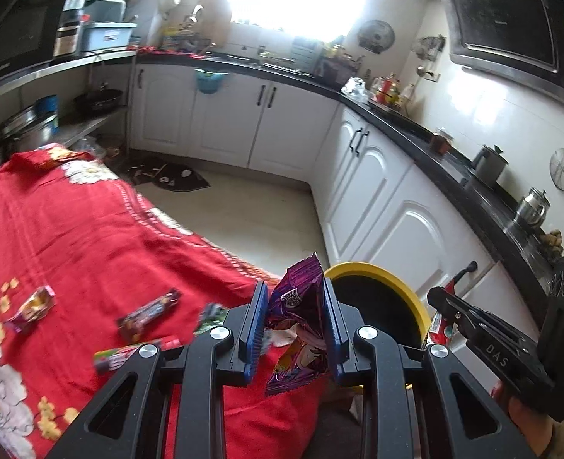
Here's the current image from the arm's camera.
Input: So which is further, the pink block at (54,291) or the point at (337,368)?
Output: This photo doesn't show any pink block.
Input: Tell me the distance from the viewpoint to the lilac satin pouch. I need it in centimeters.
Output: I don't see a lilac satin pouch.
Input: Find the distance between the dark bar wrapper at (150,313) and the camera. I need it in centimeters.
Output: From where the picture was taken, the dark bar wrapper at (150,313) is about 20.7 cm away.
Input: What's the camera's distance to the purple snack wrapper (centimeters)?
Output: The camera is separated from the purple snack wrapper by 10.6 cm.
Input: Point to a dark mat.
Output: (167,176)
